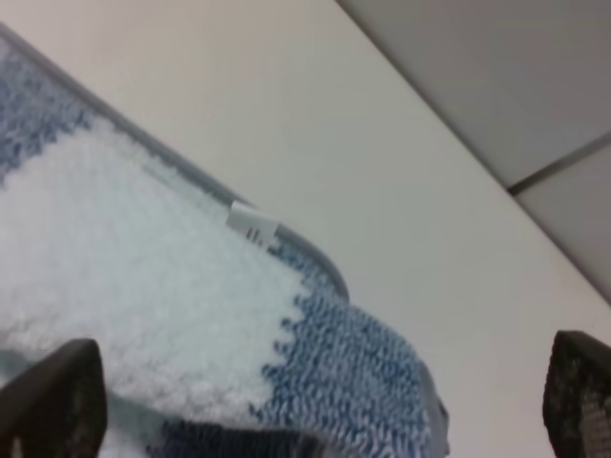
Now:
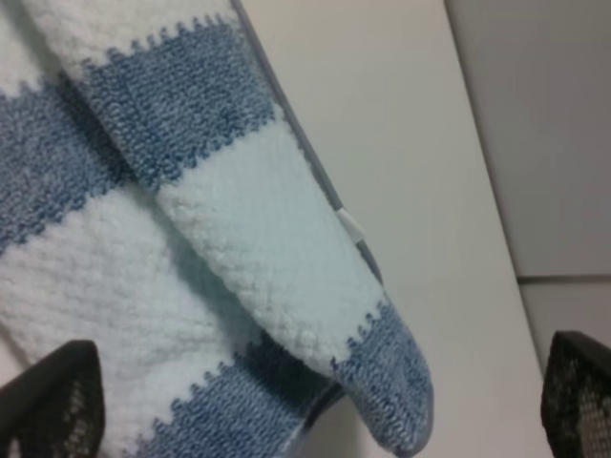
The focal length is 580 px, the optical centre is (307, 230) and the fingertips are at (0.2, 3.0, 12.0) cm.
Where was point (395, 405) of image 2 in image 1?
[369, 429]
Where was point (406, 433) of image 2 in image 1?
out of view
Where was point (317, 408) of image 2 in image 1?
out of view
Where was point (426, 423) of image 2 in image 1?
[428, 430]
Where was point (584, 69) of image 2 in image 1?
out of view
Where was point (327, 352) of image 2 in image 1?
[239, 400]
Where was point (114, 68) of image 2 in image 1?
out of view
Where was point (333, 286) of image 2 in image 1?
[217, 305]
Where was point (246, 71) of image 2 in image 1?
[3, 88]
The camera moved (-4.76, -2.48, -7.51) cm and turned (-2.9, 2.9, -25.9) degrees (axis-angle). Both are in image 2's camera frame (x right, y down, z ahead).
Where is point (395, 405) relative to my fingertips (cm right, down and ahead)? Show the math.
Same point in image 1: (369, 429)
Lens distortion: small
Without the rotation = (369, 429) rotated by (2.9, -2.9, 25.9) degrees = (255, 398)
Disparity in x = 255 - 395 = -140 px
Pixels from centre = 255 - 307 = -52 px
Depth = (focal length · move right - pixels from centre · move ahead) / disparity = (580 · (-4.76) - (-52) · (-7.51)) / (-140) = (-2760.8 - 390.52) / (-140) = -3151.32 / (-140) = 22.5 cm
Right of the camera = (x - centre x) · depth / focal length = (395 - 307) · 22.5 / 580 = 3.4 cm
Down from the camera = (y - centre y) · depth / focal length = (405 - 230) · 22.5 / 580 = 6.8 cm
From the fingertips = (right, down, depth) - fingertips = (3.4, 6.8, 22.5) - (0.2, 3.0, 12.0) = (3.2, 3.8, 10.5) cm
If I closed now, would that point be between the fingertips? no
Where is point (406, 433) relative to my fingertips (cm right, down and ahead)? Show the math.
Same point in image 1: out of view, so can't triangulate
Depth ≈ 22.6 cm
Right of the camera = (x - centre x) · depth / focal length = (406 - 307) · 22.6 / 580 = 3.9 cm
Down from the camera = (y - centre y) · depth / focal length = (433 - 230) · 22.6 / 580 = 7.9 cm
From the fingertips = (right, down, depth) - fingertips = (3.9, 7.9, 22.6) - (0.2, 3.0, 12.0) = (3.7, 4.9, 10.6) cm
If I closed now, would that point be between the fingertips? no
